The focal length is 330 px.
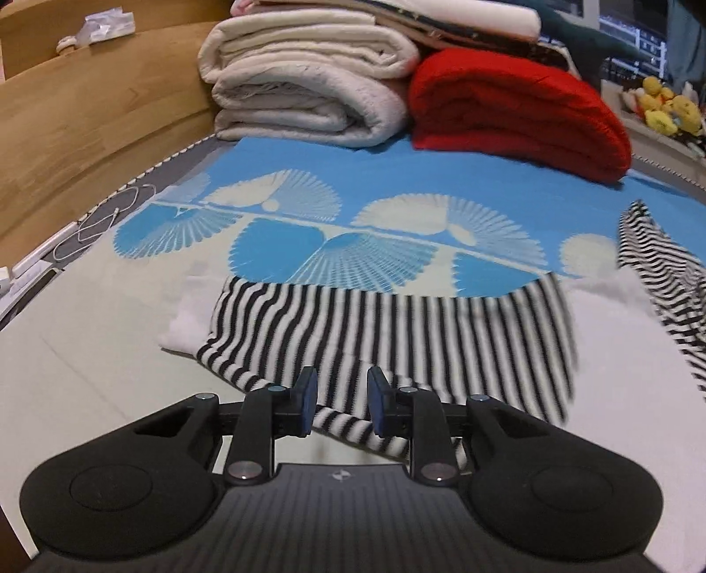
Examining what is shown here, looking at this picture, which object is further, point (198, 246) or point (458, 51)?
point (458, 51)

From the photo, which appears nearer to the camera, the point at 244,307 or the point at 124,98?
the point at 244,307

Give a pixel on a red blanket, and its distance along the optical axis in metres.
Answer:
(520, 110), 0.554 metres

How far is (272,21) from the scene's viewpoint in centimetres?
62.0

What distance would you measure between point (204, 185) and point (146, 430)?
636mm

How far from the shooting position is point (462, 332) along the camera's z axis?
30.0cm

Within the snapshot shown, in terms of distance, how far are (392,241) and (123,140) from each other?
0.753 meters

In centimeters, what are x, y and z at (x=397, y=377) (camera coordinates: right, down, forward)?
(4.4, 7.2, 26.6)

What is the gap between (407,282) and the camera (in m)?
0.365

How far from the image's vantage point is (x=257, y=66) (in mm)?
675

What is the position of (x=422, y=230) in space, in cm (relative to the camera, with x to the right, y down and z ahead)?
(10.8, -8.5, 44.2)

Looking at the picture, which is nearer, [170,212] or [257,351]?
[257,351]

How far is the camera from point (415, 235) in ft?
1.421

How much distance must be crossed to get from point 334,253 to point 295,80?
0.515m

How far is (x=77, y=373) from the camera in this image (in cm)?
28.1

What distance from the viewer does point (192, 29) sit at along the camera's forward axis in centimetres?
66.5

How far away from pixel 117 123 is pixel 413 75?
2.479ft

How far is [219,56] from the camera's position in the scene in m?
0.743

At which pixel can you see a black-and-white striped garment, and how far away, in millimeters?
(397, 335), 305 millimeters
